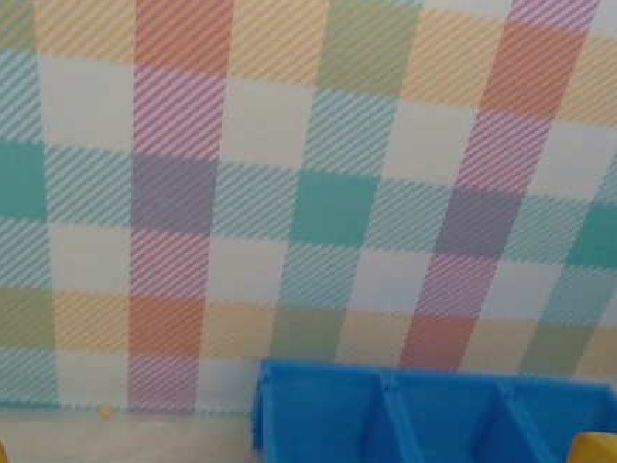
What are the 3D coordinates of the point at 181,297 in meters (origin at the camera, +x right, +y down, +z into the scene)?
(-0.150, 0.078, 0.647)

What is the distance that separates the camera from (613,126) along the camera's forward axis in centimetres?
62.5

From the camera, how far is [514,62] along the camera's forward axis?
1.889 feet

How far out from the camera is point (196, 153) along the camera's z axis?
570 millimetres

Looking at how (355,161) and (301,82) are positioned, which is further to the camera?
(355,161)

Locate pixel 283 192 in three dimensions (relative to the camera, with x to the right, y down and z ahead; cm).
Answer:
(-2.8, -4.2, 60.5)

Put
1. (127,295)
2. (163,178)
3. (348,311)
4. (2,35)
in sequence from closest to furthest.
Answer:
1. (2,35)
2. (163,178)
3. (127,295)
4. (348,311)

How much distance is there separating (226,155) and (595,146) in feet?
1.337

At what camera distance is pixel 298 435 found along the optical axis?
0.697m

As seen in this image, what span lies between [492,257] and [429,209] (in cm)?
11.1

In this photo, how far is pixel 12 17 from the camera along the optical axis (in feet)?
1.604

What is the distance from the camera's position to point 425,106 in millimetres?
583

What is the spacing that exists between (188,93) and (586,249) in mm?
510

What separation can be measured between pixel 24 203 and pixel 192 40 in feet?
0.808

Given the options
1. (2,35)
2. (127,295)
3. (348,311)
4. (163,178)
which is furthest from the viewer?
(348,311)

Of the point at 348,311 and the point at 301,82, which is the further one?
the point at 348,311

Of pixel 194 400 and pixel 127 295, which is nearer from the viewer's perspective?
pixel 127 295

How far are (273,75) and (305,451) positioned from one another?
1.465 ft

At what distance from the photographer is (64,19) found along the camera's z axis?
49.6 centimetres

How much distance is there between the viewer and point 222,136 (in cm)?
56.7

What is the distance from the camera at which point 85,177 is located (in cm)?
56.5

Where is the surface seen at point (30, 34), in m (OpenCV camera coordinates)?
(-0.253, -0.179, 0.498)

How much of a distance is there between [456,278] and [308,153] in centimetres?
25.2
